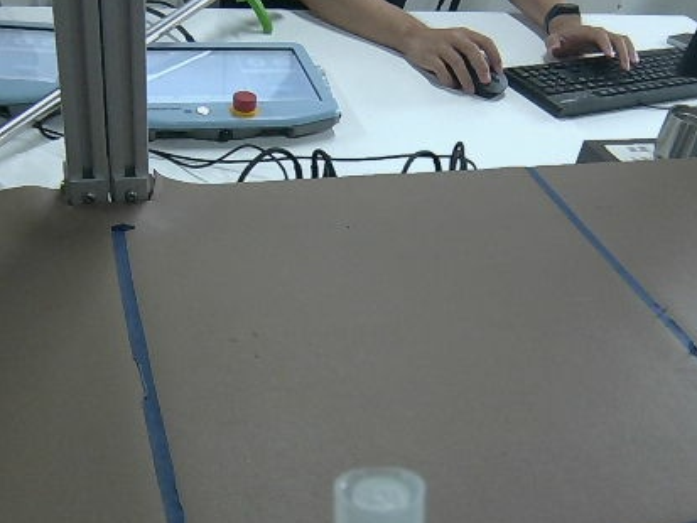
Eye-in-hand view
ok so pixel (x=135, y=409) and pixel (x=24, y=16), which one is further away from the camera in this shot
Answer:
pixel (x=24, y=16)
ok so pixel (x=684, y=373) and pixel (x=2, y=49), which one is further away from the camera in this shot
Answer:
pixel (x=2, y=49)
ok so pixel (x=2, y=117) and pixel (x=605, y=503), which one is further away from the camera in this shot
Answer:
pixel (x=2, y=117)
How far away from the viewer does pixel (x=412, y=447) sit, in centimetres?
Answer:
roughly 47.3 centimetres
